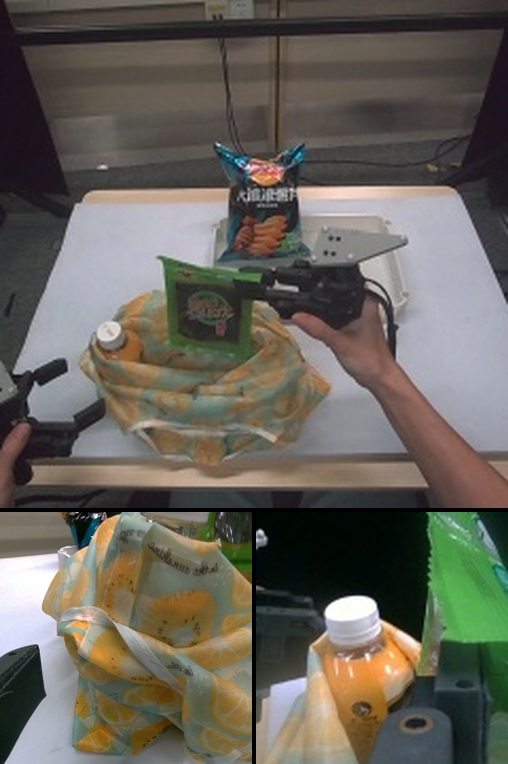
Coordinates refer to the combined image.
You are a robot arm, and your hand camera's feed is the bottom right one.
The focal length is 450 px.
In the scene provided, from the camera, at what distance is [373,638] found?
0.264m

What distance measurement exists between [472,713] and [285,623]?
31.2 centimetres

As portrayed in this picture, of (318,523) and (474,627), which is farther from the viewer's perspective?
(318,523)

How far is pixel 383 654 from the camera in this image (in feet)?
0.890

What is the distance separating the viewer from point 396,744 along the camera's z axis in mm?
67

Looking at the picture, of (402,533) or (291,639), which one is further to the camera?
(402,533)

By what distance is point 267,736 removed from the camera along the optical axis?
1.511ft

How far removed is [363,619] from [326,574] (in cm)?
104.0

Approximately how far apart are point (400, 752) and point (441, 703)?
14mm

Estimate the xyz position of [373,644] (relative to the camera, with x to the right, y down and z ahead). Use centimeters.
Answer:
(-0.4, 0.4, 26.7)

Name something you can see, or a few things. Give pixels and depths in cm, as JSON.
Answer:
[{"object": "packet", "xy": [480, 601], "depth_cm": 9.0}]

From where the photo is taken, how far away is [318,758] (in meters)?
0.240

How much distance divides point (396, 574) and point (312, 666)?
1062mm

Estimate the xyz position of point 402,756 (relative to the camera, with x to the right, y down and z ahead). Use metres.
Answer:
(0.003, 0.017, 0.064)

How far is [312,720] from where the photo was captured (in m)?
0.255

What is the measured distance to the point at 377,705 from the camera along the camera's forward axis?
0.871ft

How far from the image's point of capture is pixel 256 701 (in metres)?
0.298

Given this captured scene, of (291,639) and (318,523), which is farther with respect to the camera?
(318,523)
